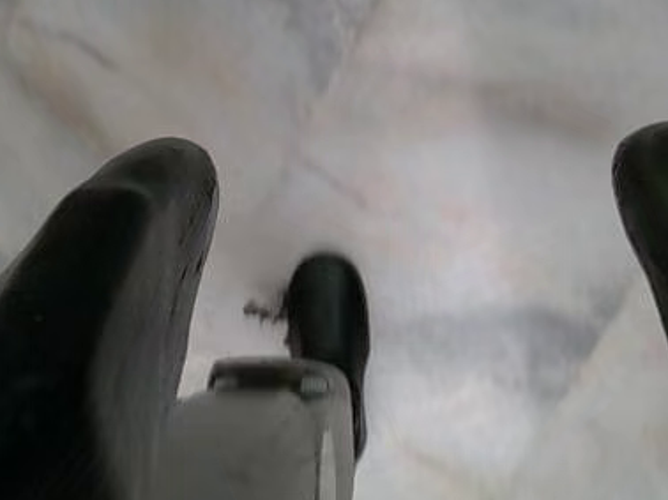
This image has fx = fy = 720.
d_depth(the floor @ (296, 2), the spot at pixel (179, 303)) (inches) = 20
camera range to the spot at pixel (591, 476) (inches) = 26
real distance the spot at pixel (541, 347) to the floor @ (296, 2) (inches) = 15
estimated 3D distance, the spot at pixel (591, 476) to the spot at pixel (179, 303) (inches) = 26
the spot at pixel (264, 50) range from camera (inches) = 24
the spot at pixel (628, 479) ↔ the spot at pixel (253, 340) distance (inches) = 14
